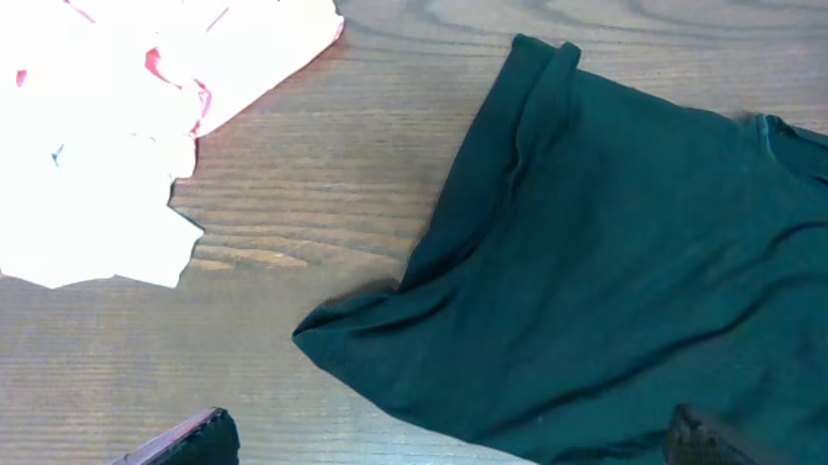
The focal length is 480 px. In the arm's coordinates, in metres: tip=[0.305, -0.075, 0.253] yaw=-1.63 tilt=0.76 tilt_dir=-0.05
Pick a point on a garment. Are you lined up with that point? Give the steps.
Garment: at (658, 268)
Where the gripper would land if lowered vertically: (440, 415)
Error right in the image ≈ 0.168 m
Error up in the image ≈ 0.111 m
Image right, in the arm's axes = (cos(yaw), sin(yaw)) = (cos(-1.63), sin(-1.63)) = (-0.059, -0.998)
Image up, in the arm's axes = (-sin(yaw), cos(yaw)) = (0.998, -0.059)
Move = error right × image right + error up × image up = 0.168 × (-0.059, -0.998) + 0.111 × (0.998, -0.059) = (0.101, -0.174) m
New position = tip + move = (0.305, -0.075) + (0.101, -0.174) = (0.406, -0.249) m
Length of the move = √(0.101² + (-0.174)²) = 0.201 m
Lined up (within 0.02 m)? 0.201 ≥ 0.02, so no
